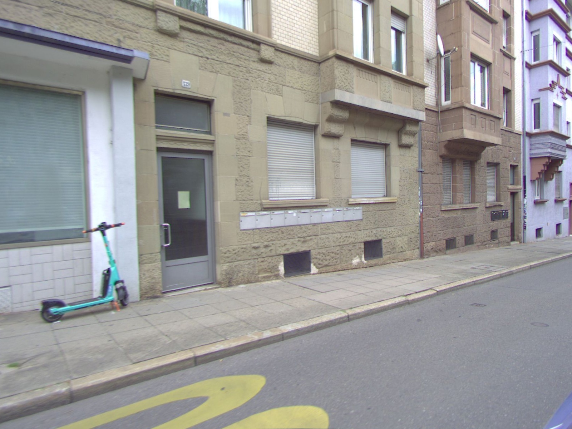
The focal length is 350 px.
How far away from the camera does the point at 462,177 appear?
12.6 metres

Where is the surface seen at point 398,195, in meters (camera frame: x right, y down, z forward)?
(3.29, -0.54, 10.22)

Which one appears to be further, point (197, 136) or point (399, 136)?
point (399, 136)

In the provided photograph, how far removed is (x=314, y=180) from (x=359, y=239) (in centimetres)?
202

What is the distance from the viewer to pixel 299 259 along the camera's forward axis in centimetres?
843

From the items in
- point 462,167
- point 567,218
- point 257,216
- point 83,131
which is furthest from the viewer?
point 567,218

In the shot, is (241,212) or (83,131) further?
(241,212)

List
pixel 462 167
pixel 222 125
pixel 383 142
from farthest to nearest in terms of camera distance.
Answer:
pixel 462 167, pixel 383 142, pixel 222 125

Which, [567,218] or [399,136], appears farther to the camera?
[567,218]

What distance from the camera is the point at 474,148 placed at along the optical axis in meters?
12.8

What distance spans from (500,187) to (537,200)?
4550 mm

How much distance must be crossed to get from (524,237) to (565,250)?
11.6 ft

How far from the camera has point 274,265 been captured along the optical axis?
7.52 metres

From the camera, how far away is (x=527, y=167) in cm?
1647

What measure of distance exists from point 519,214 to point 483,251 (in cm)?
567

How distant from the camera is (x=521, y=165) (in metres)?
16.2

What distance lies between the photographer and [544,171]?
1868cm

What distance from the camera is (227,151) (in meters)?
6.81

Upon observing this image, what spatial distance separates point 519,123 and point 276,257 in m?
14.8

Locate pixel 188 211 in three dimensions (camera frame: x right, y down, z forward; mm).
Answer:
(-2094, -63, 7767)

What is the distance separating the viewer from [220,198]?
6.75m

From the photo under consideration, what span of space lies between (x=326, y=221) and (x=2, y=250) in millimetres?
5918

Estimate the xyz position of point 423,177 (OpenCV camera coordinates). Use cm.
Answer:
(434, -113, 1102)
